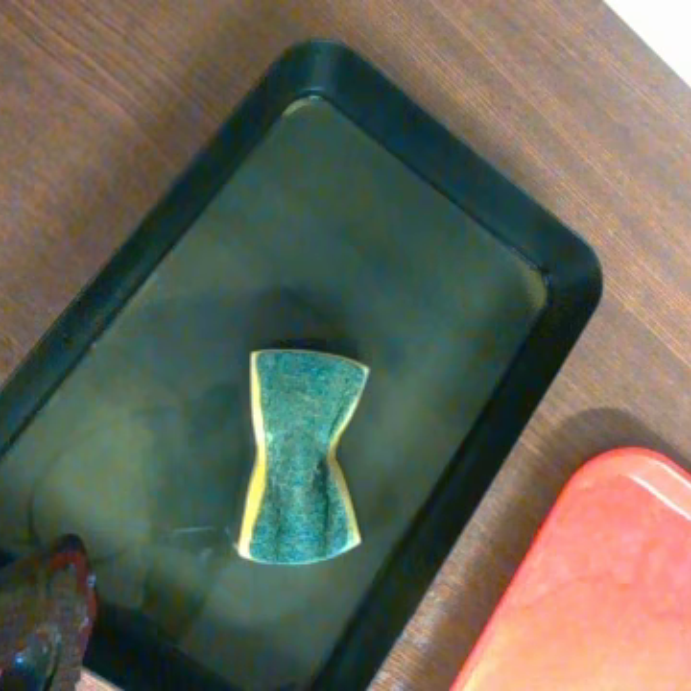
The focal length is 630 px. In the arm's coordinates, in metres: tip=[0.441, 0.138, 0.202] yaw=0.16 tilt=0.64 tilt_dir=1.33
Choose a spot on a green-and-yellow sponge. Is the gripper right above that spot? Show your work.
Green-and-yellow sponge: pixel (304, 457)
Spot straight below the gripper: (285, 474)
Gap right in the image ≈ 0.008 m
Gap up in the image ≈ 0.007 m
Image right, in the arm's axes = (cos(yaw), sin(yaw)) = (cos(0.16), sin(0.16)) = (0.987, 0.159)
Image up, in the arm's axes = (-sin(yaw), cos(yaw)) = (-0.159, 0.987)
Move = gap right * image right + gap up * image up = 0.008 * (0.987, 0.159) + 0.007 * (-0.159, 0.987) = (0.007, 0.008) m
Target = tip + move = (0.441, 0.138) + (0.007, 0.008) = (0.448, 0.146) m
Length of the move = sqrt(0.007^2 + 0.008^2) = 0.011 m
Lined up (within 0.02 m)? 0.011 < 0.02, so yes
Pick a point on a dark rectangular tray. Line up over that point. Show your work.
Dark rectangular tray: pixel (423, 252)
Spot straight below the gripper: (285, 474)
Gap right in the image ≈ 0.071 m
Gap up in the image ≈ 0.111 m
Image right, in the arm's axes = (cos(yaw), sin(yaw)) = (cos(0.16), sin(0.16)) = (0.987, 0.159)
Image up, in the arm's axes = (-sin(yaw), cos(yaw)) = (-0.159, 0.987)
Move = gap right * image right + gap up * image up = 0.071 * (0.987, 0.159) + 0.111 * (-0.159, 0.987) = (0.052, 0.121) m
Target = tip + move = (0.441, 0.138) + (0.052, 0.121) = (0.493, 0.259) m
Length of the move = sqrt(0.052^2 + 0.121^2) = 0.132 m
Already lined up (within 0.02 m)? 0.132 >= 0.02, so no
